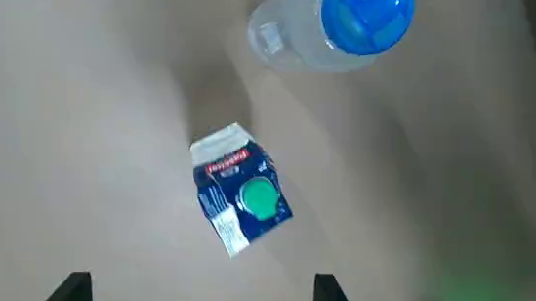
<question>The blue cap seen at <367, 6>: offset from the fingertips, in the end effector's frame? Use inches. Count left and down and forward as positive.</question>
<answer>-4.0, -5.4, 4.6</answer>
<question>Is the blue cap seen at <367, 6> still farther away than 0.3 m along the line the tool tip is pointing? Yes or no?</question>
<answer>no</answer>
